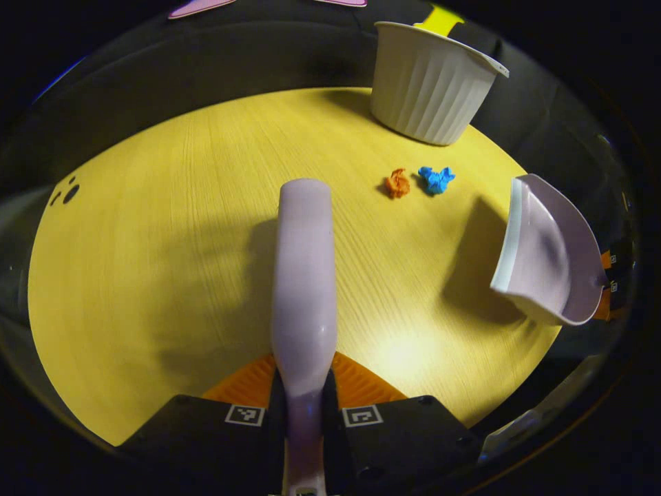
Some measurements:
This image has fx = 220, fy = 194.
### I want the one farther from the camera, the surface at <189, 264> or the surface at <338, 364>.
My answer is the surface at <189, 264>.

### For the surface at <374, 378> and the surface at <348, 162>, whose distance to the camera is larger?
My answer is the surface at <348, 162>.

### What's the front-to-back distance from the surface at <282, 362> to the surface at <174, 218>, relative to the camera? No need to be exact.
by 0.08 m

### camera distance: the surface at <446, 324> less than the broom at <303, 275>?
No

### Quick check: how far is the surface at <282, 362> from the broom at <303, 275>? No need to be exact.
Close to 0.06 m.

